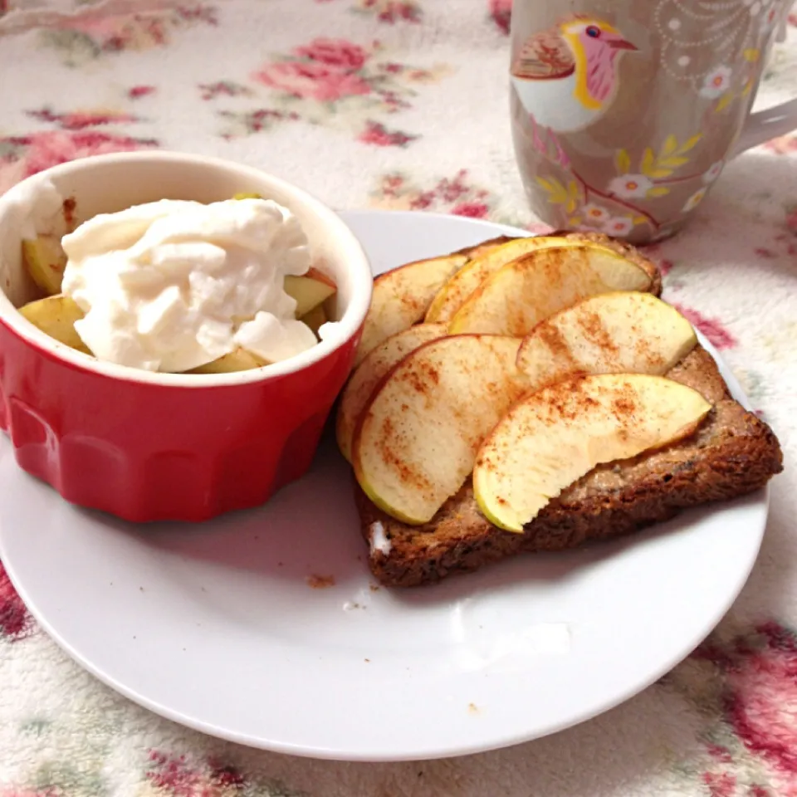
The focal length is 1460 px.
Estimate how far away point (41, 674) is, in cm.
34.5
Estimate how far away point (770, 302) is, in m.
0.482
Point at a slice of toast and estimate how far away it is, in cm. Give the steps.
Location: (590, 499)
Edges: (371, 569), (770, 432)
Apparent size = √((770 - 371)² + (569 - 432)²) = 422 px
Real size ≈ 10.4 cm
Distance from the camera = focal length × real size / apparent size = 1460 × 10.4 / 422 = 36.0 cm
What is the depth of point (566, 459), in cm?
36.3
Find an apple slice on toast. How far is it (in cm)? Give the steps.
Location: (576, 438)
Edges: (473, 486), (687, 387)
Apparent size = √((687 - 473)² + (486 - 387)²) = 236 px
Real size ≈ 5.9 cm
Distance from the camera = focal length × real size / apparent size = 1460 × 5.9 / 236 = 36.5 cm
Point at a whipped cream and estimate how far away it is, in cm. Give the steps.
Location: (188, 281)
Edges: (64, 286), (305, 271)
Apparent size = √((305 - 64)² + (286 - 271)²) = 241 px
Real size ≈ 5.8 cm
Distance from the camera = focal length × real size / apparent size = 1460 × 5.8 / 241 = 35.1 cm
